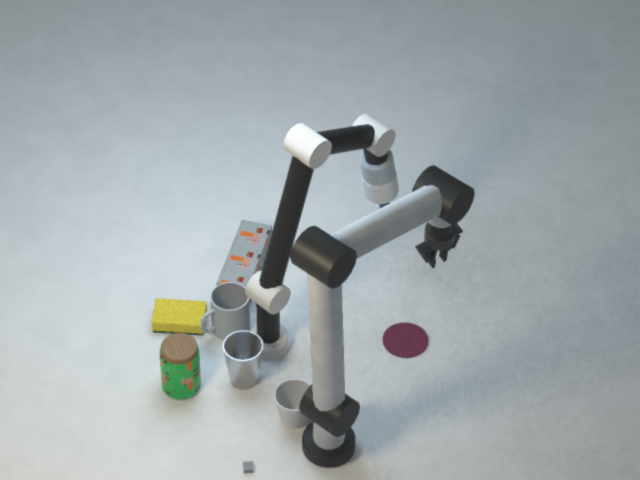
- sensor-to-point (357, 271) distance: 4.48 m
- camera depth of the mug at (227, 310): 4.26 m
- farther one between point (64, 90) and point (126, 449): Point (64, 90)
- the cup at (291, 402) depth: 4.19 m
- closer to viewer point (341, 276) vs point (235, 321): Point (341, 276)
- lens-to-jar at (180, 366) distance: 4.13 m
